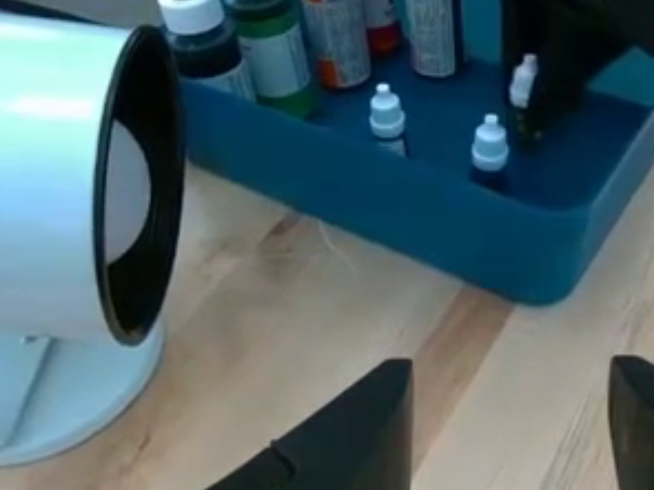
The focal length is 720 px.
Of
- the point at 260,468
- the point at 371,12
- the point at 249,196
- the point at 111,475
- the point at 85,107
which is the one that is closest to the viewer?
the point at 260,468

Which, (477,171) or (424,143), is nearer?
(477,171)

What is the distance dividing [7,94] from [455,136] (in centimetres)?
25.0

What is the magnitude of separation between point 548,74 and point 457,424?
7.03 inches

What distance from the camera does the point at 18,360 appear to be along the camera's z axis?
319 millimetres

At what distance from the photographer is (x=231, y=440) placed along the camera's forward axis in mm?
297

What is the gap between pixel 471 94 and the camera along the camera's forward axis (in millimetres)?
433

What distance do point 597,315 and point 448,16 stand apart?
20.6 centimetres

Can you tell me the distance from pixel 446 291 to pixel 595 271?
0.071 meters

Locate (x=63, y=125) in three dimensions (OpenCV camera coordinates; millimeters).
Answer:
(-71, -33, 215)

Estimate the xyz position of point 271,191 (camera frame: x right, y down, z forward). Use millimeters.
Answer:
(-27, -28, 387)

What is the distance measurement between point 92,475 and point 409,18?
11.73 inches

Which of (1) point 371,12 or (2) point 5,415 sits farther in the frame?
(1) point 371,12

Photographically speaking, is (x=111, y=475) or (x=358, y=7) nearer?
(x=111, y=475)

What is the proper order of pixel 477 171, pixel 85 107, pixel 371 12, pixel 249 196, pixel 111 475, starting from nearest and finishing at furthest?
pixel 85 107 → pixel 111 475 → pixel 477 171 → pixel 249 196 → pixel 371 12

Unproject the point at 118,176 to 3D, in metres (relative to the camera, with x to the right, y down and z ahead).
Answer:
(-0.066, -0.022, 0.249)

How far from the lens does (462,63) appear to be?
450mm

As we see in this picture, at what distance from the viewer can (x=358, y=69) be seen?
1.462 feet

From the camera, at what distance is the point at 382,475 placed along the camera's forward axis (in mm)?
81

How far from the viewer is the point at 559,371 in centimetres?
29.1

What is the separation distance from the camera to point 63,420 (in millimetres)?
305

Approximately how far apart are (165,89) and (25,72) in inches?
2.61

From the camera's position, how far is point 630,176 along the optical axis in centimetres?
31.8
